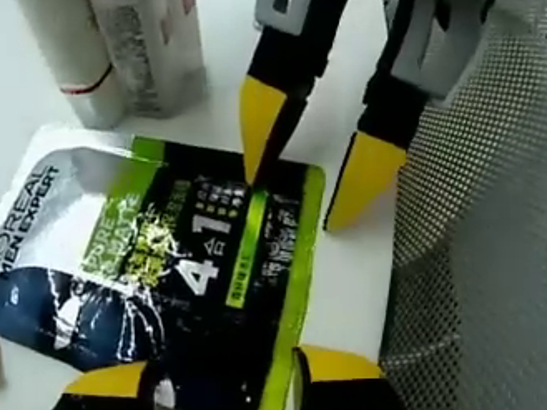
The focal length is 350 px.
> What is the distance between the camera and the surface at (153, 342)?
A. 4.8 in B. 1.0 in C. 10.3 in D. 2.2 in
A
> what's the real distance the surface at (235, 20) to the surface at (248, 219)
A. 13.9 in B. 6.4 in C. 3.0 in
B
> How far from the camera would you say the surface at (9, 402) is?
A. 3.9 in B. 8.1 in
A
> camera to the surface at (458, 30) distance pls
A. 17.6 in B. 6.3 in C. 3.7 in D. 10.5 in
C
